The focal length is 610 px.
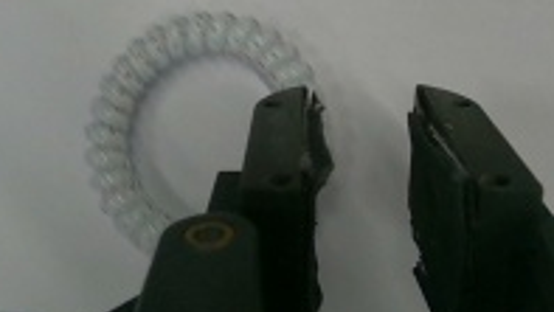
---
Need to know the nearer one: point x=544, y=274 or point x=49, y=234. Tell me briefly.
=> The nearer to the camera, of point x=544, y=274 and point x=49, y=234, is point x=544, y=274.
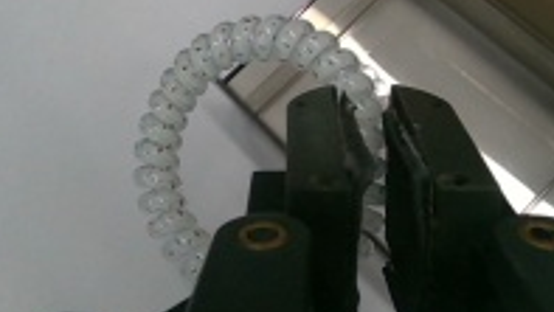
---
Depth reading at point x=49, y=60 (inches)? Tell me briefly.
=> The depth of point x=49, y=60 is 8.0 inches.
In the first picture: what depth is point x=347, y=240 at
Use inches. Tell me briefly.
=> Point x=347, y=240 appears at a camera distance of 5.1 inches.
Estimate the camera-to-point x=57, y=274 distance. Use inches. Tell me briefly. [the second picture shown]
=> The depth of point x=57, y=274 is 7.1 inches.
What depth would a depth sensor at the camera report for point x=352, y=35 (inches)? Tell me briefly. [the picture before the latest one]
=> In camera coordinates, point x=352, y=35 has a depth of 5.1 inches.
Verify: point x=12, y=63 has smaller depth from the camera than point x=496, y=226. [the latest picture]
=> No
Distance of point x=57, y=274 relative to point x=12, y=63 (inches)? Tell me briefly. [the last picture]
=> The distance from point x=12, y=63 to point x=57, y=274 is 2.9 inches.
